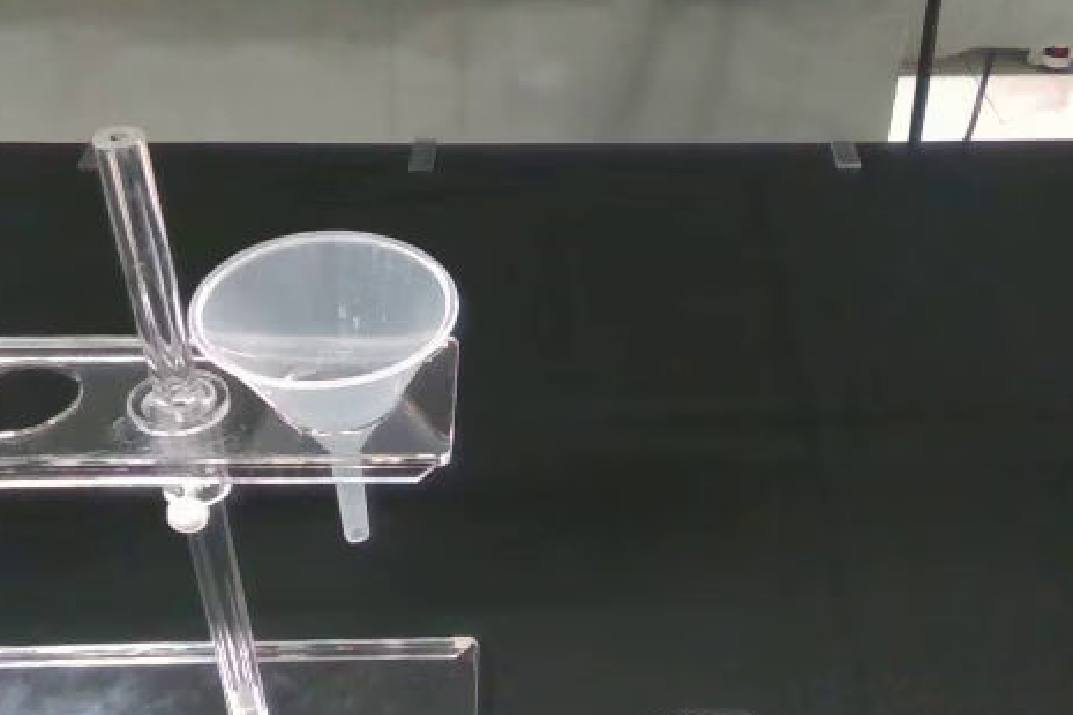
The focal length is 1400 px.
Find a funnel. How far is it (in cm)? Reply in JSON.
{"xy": [328, 340], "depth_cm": 51.8}
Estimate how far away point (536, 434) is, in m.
0.790
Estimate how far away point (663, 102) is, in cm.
137.8
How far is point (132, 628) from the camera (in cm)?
67.3
